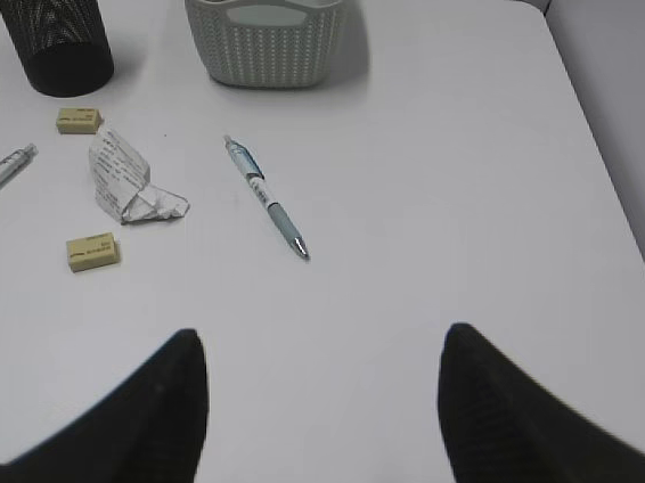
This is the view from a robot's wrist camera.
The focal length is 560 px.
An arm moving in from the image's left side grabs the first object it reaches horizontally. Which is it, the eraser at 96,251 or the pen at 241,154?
the eraser

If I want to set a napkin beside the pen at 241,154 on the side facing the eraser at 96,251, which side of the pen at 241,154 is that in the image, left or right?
left

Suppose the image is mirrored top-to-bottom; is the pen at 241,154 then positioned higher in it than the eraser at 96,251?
no

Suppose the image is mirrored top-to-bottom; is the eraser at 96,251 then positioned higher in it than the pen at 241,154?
yes

